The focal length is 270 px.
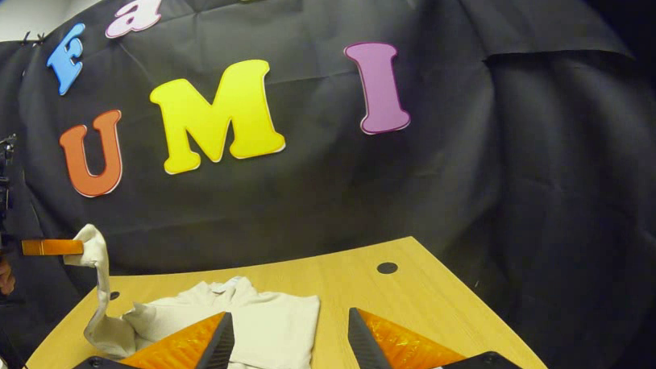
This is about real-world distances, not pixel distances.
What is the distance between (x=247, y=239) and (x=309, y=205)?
21.6 centimetres

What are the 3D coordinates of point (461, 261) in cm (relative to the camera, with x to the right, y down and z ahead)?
(49.3, 29.8, 81.3)

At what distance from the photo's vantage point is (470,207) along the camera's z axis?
769 mm

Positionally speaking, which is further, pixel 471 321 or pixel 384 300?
pixel 384 300

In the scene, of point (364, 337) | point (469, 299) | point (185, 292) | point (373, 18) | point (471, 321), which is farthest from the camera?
point (373, 18)

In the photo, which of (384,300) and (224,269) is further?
(224,269)

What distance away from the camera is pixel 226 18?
1.950 ft

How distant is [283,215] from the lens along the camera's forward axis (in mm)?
717

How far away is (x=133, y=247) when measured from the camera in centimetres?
67.7

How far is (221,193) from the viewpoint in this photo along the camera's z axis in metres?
0.681

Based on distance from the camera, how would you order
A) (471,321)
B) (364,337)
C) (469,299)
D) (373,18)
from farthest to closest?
(373,18) → (469,299) → (471,321) → (364,337)

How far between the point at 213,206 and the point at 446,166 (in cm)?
70.8

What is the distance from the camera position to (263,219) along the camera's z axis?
28.03 inches

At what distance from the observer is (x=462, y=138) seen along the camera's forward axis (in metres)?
0.730

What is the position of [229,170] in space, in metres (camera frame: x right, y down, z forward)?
(-0.268, -0.047, 0.671)

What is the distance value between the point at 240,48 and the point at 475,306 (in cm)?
91.7

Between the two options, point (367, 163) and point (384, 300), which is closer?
point (384, 300)

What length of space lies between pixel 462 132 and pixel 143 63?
3.381ft

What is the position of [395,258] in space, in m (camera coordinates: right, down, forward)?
(0.188, 0.222, 0.663)

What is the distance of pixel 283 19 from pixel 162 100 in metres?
0.447

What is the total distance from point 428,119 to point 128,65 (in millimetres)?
962

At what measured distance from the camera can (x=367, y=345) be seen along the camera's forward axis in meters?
0.104

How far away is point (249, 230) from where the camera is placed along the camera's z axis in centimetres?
71.3
